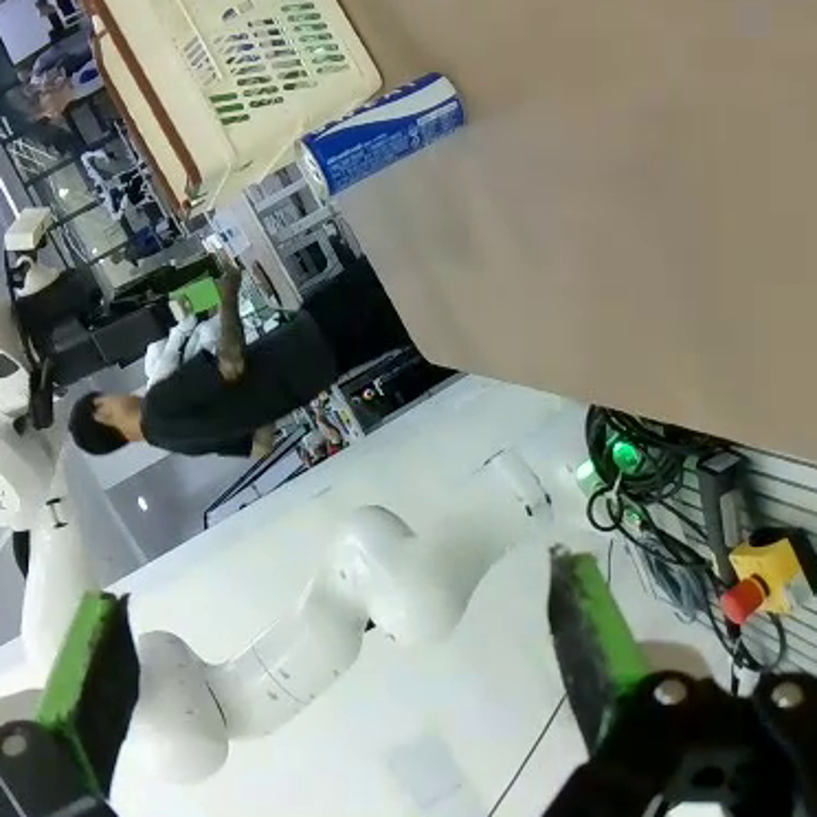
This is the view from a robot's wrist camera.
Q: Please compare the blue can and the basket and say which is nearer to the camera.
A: The blue can
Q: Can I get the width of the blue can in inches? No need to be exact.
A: 2 inches
